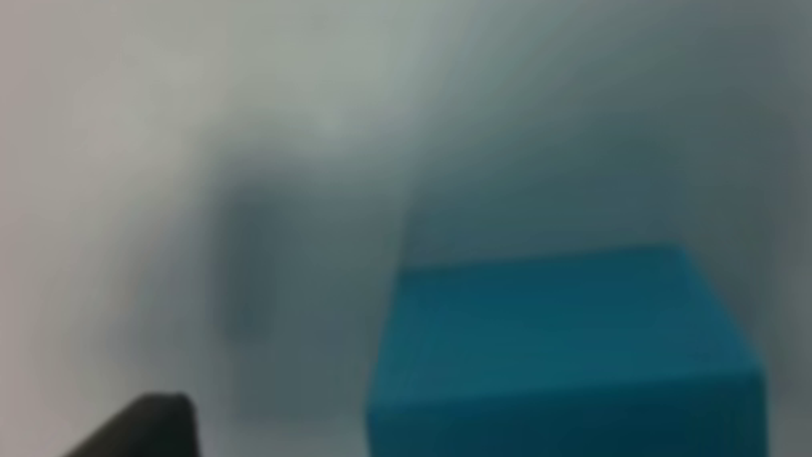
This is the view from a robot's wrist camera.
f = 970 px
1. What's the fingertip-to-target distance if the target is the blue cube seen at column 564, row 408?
2.3 cm
